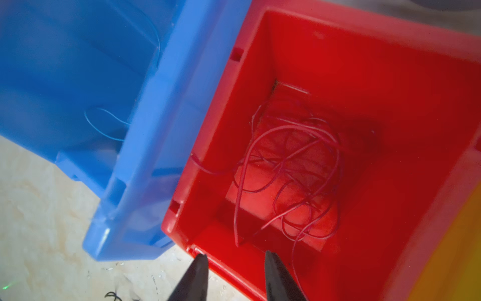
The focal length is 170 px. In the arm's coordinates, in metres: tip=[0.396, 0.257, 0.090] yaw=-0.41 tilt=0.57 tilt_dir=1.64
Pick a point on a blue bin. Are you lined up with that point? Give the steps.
Blue bin: pixel (121, 63)
Going straight down, the gripper lands at: (259, 219)
Offset right in the image ≈ -0.131 m
Offset up in the image ≈ 0.143 m
Image right, in the arm's axes = (cos(yaw), sin(yaw)) = (cos(-0.41), sin(-0.41)) = (0.917, -0.399)
Image up, in the arm's axes = (-sin(yaw), cos(yaw)) = (0.399, 0.917)
Move = offset right * image right + offset up * image up = -0.131 * (0.917, -0.399) + 0.143 * (0.399, 0.917) = (-0.063, 0.183) m
Goal = tip + move = (0.396, 0.257) + (-0.063, 0.183) = (0.333, 0.440) m
Length of the move = sqrt((-0.063)^2 + 0.183^2) = 0.194 m
Lined up (within 0.02 m)? 0.194 >= 0.02, so no
